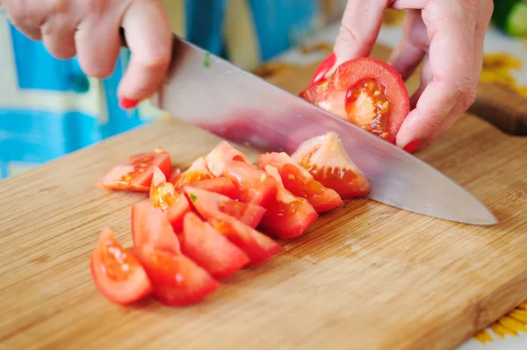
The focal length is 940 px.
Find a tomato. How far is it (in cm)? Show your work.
Position in the image: (364, 96)
Edge pixels: (310, 86), (409, 110)
Span in pixels = √((409 - 310)² + (110 - 86)²) = 102 px
True span ≈ 5.6 cm
Depth = focal length · true span / span in pixels = 940 · 5.6 / 102 = 51.6 cm
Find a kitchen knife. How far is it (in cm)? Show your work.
Position in the image: (296, 124)
Edge pixels: (169, 71), (496, 221)
Span in pixels = √((496 - 169)² + (221 - 71)²) = 360 px
True span ≈ 20.7 cm
Depth = focal length · true span / span in pixels = 940 · 20.7 / 360 = 54.0 cm
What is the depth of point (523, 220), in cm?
50.2
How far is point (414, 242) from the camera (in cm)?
48.7
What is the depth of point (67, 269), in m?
0.467
